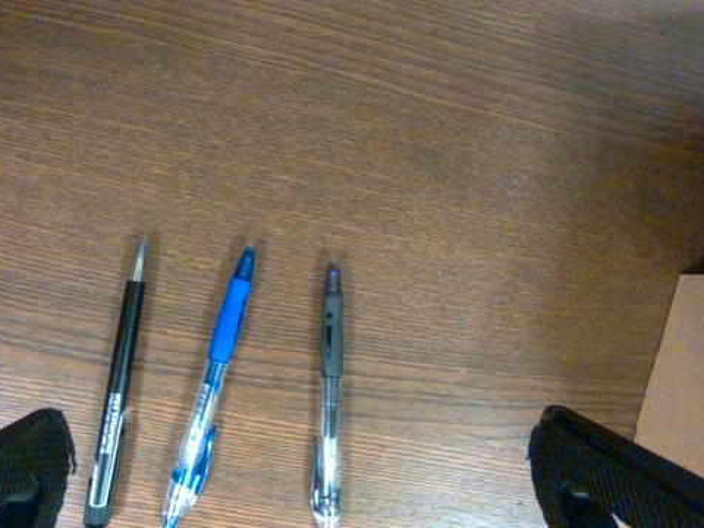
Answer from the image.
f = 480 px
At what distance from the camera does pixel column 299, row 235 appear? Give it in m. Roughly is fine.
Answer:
0.24 m
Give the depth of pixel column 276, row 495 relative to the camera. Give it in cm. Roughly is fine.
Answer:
23 cm
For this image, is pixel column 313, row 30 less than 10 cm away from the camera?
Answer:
No
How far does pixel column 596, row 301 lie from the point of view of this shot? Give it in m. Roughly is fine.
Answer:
0.27 m
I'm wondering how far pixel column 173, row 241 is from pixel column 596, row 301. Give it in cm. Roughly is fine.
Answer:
23 cm
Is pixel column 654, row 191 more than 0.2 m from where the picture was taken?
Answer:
Yes
